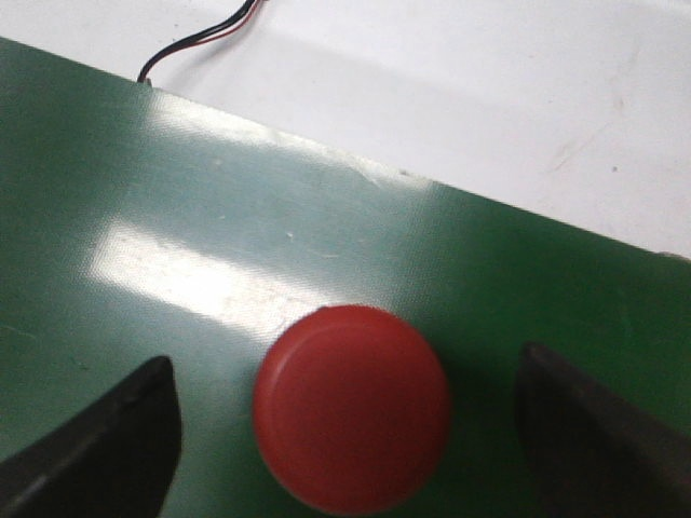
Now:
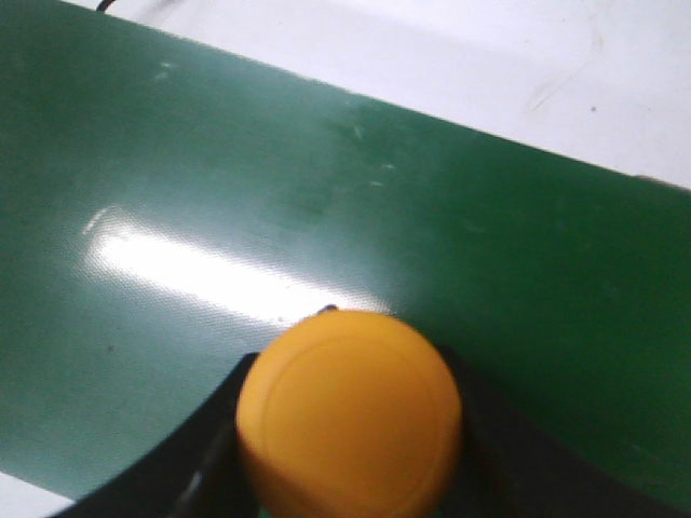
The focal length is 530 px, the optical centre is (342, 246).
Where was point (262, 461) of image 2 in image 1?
moved
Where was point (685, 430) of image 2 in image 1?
out of view
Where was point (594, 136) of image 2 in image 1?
[615, 196]
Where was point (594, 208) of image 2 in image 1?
[624, 286]
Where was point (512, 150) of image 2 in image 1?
[545, 228]
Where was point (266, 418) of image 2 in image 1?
moved
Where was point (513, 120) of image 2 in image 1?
[536, 179]
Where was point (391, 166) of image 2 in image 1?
[429, 242]
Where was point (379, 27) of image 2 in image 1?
[406, 86]
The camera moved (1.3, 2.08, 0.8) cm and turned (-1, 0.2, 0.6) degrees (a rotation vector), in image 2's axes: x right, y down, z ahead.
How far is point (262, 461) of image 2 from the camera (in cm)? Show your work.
Same point in image 1: it moved, so can't triangulate
Depth: about 8.2 cm
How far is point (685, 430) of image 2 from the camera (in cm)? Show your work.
Same point in image 1: out of view, so can't triangulate
Depth: about 15.6 cm
